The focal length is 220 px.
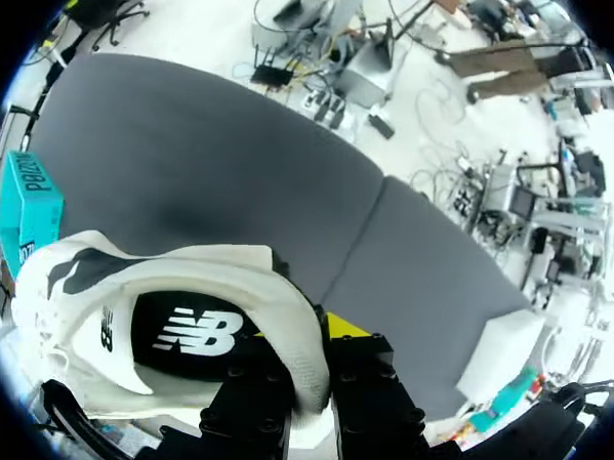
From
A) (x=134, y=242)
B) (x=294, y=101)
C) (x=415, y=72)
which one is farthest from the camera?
(x=415, y=72)

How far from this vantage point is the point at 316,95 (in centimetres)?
94.1

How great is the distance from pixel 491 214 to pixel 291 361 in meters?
1.75

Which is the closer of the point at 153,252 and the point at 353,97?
the point at 153,252

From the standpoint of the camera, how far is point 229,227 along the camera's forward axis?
1.153ft

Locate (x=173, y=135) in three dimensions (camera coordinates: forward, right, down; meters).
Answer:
(0.317, -0.247, -0.174)

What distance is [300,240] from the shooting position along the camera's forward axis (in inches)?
14.65

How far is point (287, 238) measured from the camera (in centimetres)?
36.8

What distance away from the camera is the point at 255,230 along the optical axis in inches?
14.12

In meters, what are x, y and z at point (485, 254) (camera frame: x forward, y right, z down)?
(0.456, 0.502, 0.068)

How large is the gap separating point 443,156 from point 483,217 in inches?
22.19

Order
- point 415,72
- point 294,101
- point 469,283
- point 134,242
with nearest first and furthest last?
point 134,242, point 469,283, point 294,101, point 415,72

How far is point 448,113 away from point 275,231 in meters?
1.68

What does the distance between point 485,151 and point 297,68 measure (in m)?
1.65

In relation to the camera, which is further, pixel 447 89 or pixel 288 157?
pixel 447 89

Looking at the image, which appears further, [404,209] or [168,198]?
[404,209]

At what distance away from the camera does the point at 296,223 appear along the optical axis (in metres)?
0.37

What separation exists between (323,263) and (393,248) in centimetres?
14.3

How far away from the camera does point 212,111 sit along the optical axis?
32.4 cm

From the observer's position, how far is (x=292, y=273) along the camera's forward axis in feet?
1.23

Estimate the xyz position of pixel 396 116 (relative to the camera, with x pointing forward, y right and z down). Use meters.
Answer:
(1.153, 0.558, -0.725)

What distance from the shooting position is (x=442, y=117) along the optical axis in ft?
3.98

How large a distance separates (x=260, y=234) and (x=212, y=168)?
0.14 metres
